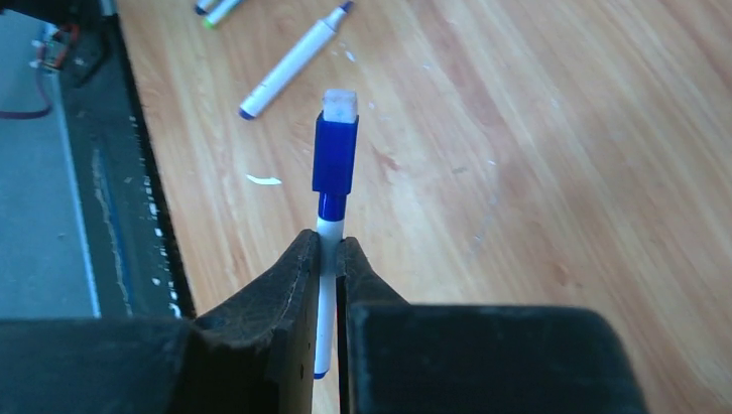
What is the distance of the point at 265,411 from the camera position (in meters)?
0.065

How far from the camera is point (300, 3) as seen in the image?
0.297m

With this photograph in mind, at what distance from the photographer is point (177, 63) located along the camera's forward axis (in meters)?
0.370

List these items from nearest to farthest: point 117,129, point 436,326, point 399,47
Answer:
point 436,326
point 399,47
point 117,129

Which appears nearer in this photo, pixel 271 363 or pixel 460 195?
pixel 271 363

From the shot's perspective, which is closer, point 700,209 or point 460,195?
point 700,209

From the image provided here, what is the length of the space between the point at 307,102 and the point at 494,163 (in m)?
0.135

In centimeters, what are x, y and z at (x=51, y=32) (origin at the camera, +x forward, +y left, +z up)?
(49.5, 38.1, 21.1)

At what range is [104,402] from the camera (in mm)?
30

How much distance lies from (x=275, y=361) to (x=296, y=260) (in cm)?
4.5

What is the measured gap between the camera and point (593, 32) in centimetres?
20.3

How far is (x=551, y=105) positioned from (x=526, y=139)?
0.064 feet

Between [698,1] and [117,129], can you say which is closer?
[698,1]

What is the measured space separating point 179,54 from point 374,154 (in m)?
0.225

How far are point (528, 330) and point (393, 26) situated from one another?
0.253 meters

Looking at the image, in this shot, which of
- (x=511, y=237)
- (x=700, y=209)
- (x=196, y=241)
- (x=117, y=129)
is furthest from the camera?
(x=117, y=129)

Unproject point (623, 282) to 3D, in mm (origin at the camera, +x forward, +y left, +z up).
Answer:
(195, -113, -33)

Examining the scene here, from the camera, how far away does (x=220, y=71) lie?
34.0 centimetres

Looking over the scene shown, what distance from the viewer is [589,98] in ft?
0.667

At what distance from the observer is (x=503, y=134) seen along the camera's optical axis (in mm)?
223

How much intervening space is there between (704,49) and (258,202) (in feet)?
0.860

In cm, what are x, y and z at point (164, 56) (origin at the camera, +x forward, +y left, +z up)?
(38.1, 18.4, 13.8)

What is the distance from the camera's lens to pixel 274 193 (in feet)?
1.001
